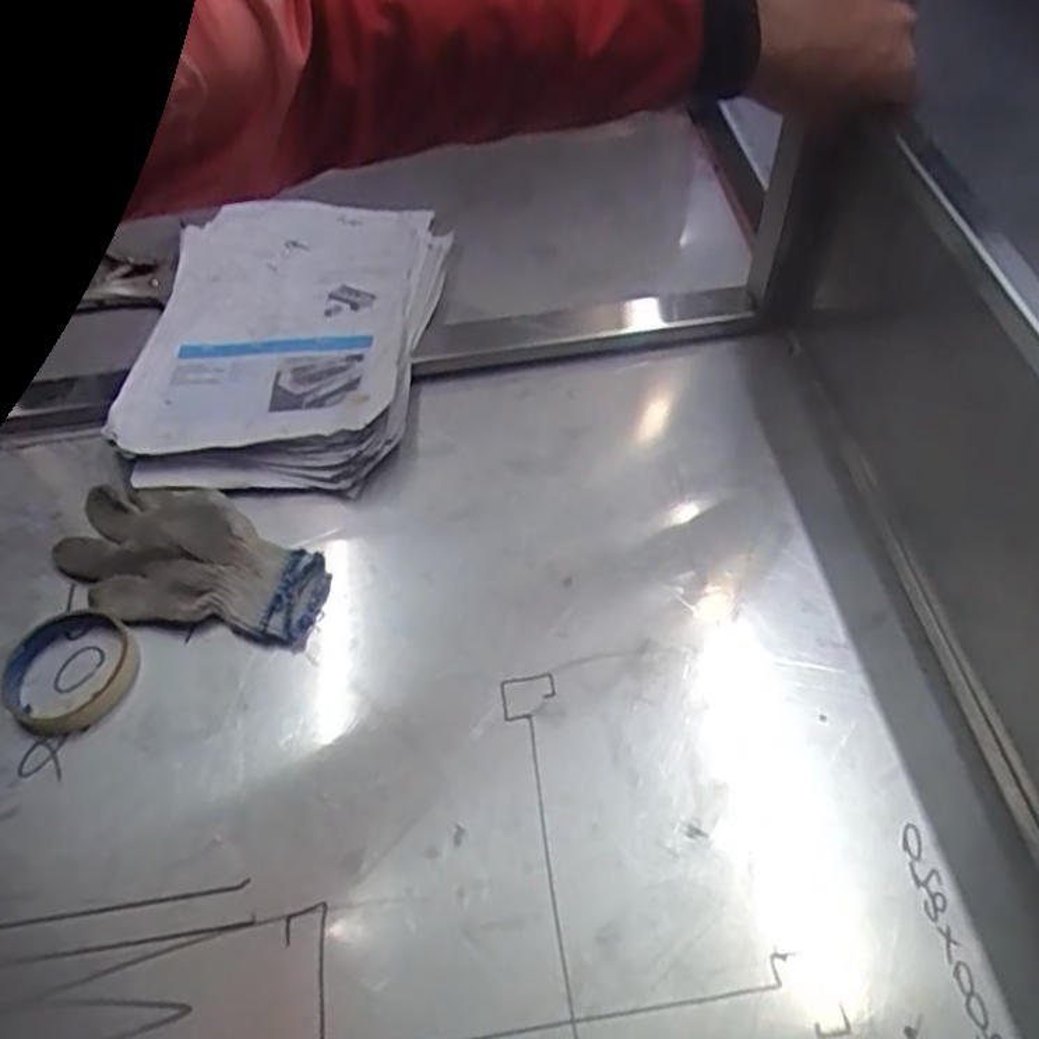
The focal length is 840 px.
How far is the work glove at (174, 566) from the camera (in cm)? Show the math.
Opposite edges: (53, 547), (330, 588)
Real size ≈ 20.7 cm
Size in pixels = √((330 − 53)² + (588 − 547)²) = 280 px
Depth = focal length × real size ÷ size in pixels = 840 × 20.7 ÷ 280 = 62.1 cm
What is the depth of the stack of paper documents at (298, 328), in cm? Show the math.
Opposite edges: (110, 408), (408, 408)
Real size ≈ 26.6 cm
Size in pixels = 408 − 110 = 298 px
Depth = focal length × real size ÷ size in pixels = 840 × 26.6 ÷ 298 = 75.0 cm
